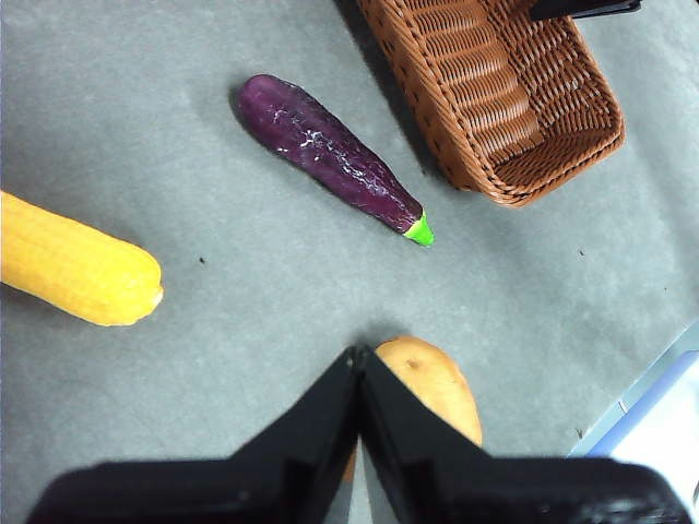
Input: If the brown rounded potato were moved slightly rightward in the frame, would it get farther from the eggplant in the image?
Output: yes
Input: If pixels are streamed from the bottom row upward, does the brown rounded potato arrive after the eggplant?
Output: no
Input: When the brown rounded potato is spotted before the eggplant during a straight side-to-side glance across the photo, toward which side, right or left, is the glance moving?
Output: left
